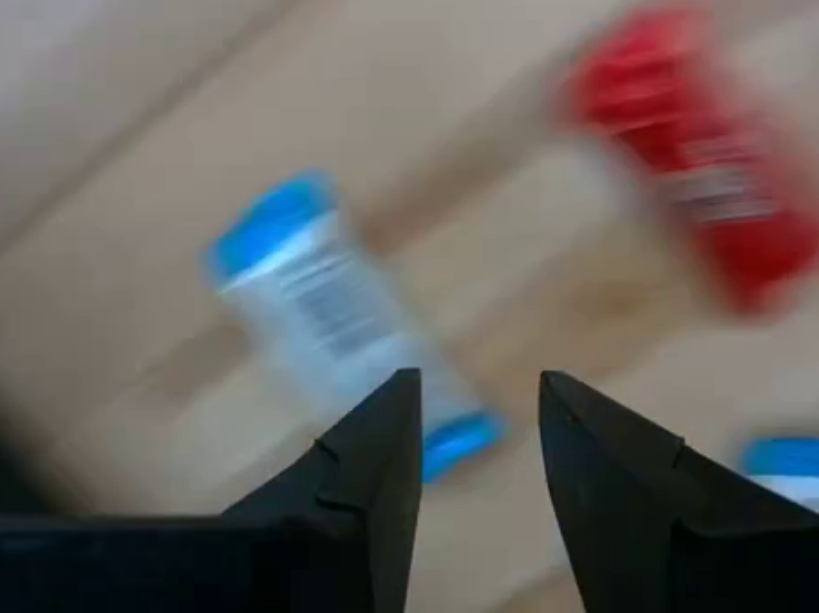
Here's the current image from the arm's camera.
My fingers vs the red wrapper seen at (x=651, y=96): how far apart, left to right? right by 2.0 in
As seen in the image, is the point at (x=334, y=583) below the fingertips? yes
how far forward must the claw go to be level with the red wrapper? about 2.8 in
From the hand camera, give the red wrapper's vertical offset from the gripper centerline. up by 2.0 in
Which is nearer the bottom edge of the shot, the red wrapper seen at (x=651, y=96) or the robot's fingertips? the robot's fingertips
